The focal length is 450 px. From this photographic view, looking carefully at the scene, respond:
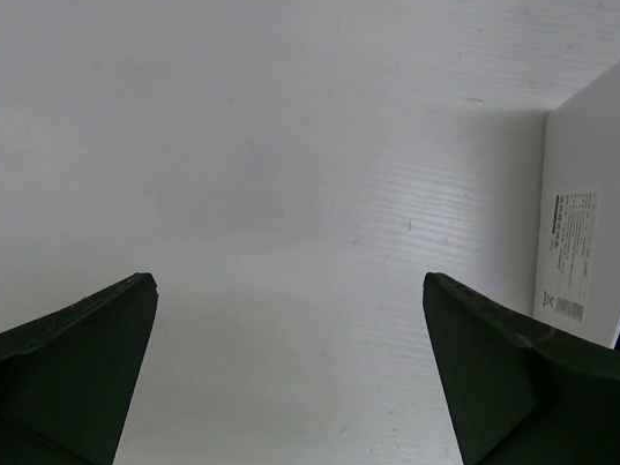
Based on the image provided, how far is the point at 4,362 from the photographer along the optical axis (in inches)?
3.03

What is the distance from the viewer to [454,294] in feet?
0.397

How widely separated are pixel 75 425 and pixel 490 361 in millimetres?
93

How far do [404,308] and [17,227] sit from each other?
24.2 cm

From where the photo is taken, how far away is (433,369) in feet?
0.867

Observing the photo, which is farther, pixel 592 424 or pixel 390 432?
pixel 390 432

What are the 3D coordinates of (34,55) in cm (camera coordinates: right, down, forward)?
(-17.7, -11.3, 28.4)

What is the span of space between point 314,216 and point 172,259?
0.090m

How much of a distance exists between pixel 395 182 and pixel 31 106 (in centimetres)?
23.4

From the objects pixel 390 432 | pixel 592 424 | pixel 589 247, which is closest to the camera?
pixel 592 424

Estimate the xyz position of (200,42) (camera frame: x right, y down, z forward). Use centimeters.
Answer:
(-6.9, -12.0, 28.3)

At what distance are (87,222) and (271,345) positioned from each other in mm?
137

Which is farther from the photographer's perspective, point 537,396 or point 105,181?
point 105,181

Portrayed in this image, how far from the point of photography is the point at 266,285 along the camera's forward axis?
27.0cm

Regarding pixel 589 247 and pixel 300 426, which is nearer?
pixel 589 247

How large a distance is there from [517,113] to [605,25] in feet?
0.256

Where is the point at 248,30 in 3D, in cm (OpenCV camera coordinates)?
(-3.8, -12.7, 28.3)

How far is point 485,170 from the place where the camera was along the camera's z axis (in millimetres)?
273

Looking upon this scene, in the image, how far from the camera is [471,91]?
0.908 feet

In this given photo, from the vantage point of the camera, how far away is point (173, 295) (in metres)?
0.271

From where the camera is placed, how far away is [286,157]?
276mm

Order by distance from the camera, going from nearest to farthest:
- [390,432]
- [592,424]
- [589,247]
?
[592,424]
[589,247]
[390,432]

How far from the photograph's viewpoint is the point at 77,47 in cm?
28.4
